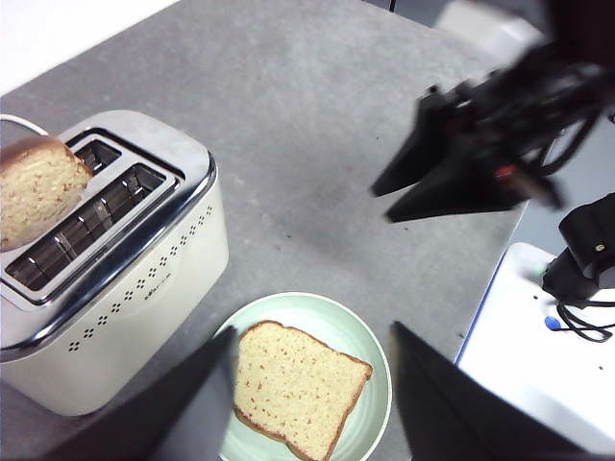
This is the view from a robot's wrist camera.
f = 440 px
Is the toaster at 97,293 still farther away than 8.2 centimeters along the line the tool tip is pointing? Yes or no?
Yes
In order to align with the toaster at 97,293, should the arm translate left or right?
left
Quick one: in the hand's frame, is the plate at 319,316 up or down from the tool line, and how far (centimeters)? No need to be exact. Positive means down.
21
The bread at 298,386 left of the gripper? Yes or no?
Yes
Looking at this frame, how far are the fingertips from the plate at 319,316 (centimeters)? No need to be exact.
41
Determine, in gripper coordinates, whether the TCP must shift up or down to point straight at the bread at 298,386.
down
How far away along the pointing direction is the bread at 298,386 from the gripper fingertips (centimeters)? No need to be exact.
26
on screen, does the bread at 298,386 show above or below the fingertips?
Below
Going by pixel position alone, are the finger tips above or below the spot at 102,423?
Above
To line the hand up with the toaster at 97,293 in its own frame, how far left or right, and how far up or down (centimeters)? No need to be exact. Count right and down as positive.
-16, 9
